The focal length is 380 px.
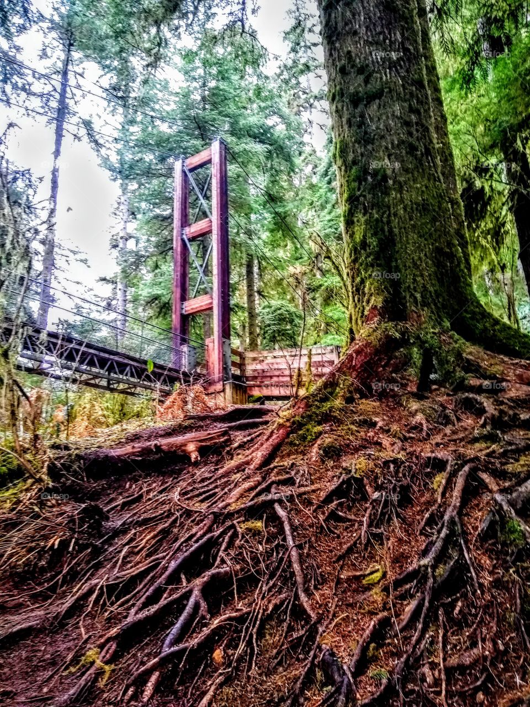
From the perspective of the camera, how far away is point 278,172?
1450 cm

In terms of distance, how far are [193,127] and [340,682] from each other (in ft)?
49.0

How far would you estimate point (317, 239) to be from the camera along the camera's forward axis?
3.91 m

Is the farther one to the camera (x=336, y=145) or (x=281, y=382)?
(x=281, y=382)

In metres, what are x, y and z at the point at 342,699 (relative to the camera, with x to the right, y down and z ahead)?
(0.23, 1.02, 1.11)

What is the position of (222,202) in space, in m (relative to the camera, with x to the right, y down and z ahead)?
(-1.17, -4.13, 10.31)

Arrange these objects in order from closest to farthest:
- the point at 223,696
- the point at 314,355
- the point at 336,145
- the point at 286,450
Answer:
the point at 223,696 < the point at 286,450 < the point at 336,145 < the point at 314,355

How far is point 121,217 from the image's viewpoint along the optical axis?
1817 cm

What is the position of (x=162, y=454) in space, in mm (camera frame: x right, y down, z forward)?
(-754, 741, 2760)

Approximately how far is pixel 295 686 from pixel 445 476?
1.06m

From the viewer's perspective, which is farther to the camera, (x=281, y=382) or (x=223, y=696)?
(x=281, y=382)

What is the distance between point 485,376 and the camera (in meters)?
2.40

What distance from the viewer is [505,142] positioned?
5.14 meters

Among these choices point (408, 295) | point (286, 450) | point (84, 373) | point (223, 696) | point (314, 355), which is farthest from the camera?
point (314, 355)

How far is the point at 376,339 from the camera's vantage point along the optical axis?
8.84 ft

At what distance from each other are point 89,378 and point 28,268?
20.9 ft

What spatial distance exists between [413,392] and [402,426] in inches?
12.0

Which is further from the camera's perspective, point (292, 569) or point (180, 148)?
point (180, 148)

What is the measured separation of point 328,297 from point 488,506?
35.6 feet

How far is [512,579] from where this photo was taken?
4.34 feet

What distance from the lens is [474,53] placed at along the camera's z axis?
4.25m

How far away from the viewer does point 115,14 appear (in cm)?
723

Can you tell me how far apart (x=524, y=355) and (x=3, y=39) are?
55.9ft
